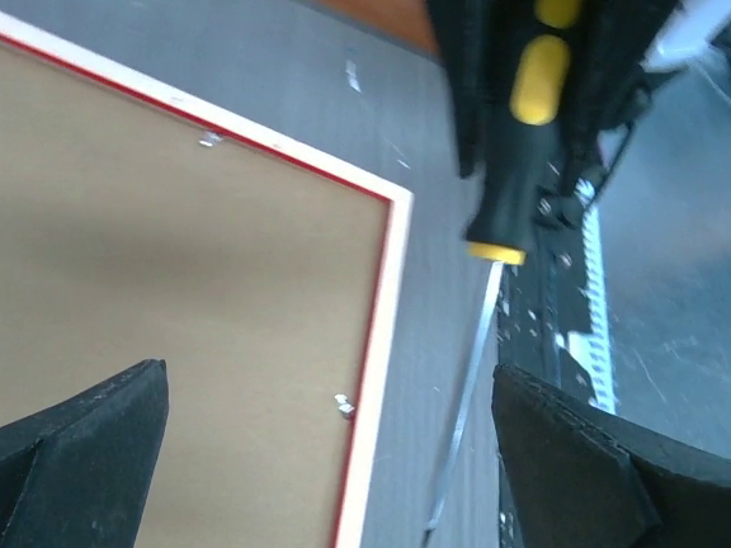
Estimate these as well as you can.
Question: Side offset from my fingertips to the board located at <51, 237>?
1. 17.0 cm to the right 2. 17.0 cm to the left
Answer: 2.

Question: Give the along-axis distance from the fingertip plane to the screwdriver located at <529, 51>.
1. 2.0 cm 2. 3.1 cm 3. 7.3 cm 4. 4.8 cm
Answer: 3.

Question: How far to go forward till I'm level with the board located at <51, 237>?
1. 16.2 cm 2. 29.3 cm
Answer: 1.

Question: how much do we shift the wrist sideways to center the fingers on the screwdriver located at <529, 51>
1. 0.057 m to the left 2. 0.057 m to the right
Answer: 2.

